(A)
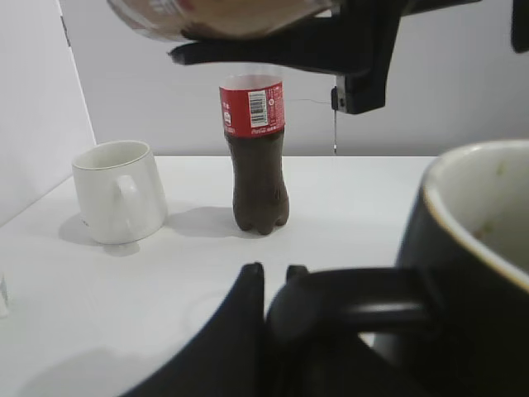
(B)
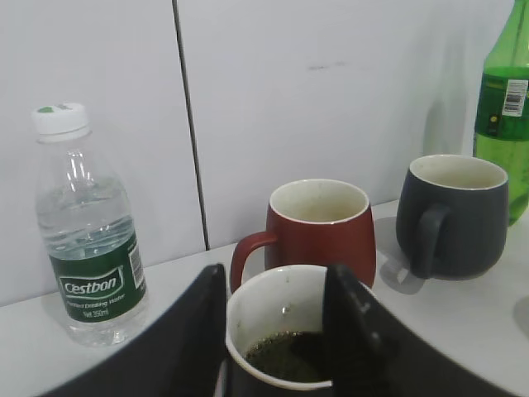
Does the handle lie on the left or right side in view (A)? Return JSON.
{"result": "left"}
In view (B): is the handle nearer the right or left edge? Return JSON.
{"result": "right"}
